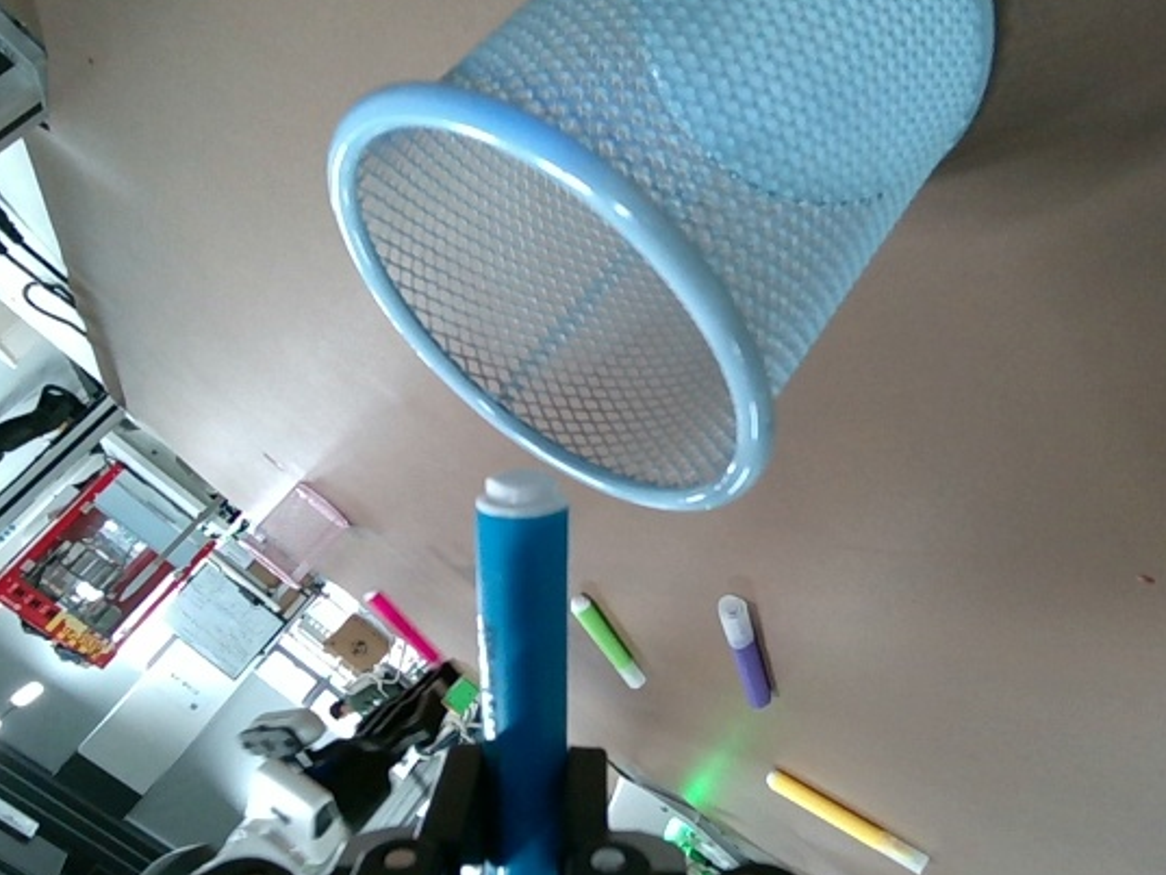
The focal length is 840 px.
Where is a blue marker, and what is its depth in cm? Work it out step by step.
Location: (524, 728)
Edges: (483, 740), (567, 740)
Apparent size = 567 - 483 = 84 px
Physical size ~ 1.5 cm
Distance = focal length * physical size / apparent size = 840 * 1.5 / 84 = 15.0 cm
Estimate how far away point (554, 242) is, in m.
0.181
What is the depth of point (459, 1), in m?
0.229
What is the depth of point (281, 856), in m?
0.779
